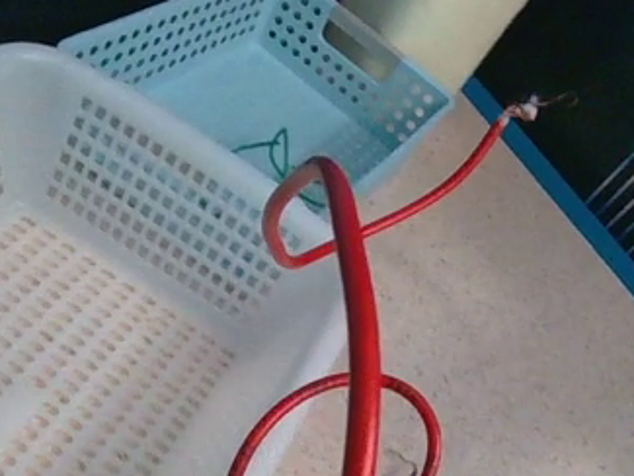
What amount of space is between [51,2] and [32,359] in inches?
12.47

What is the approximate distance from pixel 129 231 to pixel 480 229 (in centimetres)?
35.7

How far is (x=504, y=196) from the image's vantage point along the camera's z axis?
0.783 m

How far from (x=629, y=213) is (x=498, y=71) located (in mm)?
234

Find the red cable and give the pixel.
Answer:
(365, 344)

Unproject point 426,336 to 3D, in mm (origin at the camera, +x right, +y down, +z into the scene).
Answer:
(87, 79, 601)

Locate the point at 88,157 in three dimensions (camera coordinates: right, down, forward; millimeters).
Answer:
(-146, -51, 495)

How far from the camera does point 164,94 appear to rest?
653mm

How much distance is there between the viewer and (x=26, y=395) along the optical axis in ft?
1.400

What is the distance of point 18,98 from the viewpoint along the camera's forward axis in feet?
1.543

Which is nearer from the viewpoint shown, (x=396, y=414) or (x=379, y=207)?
(x=396, y=414)

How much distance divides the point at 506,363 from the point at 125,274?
315 millimetres

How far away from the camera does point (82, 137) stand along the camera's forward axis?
49.1 cm

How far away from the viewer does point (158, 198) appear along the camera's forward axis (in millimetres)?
493

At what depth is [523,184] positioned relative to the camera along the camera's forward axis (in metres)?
0.814

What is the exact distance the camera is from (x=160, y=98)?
650 millimetres

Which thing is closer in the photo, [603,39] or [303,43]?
[303,43]

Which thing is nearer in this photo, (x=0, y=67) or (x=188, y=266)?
(x=0, y=67)

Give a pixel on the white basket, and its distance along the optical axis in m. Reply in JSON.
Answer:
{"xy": [176, 207], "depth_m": 0.492}
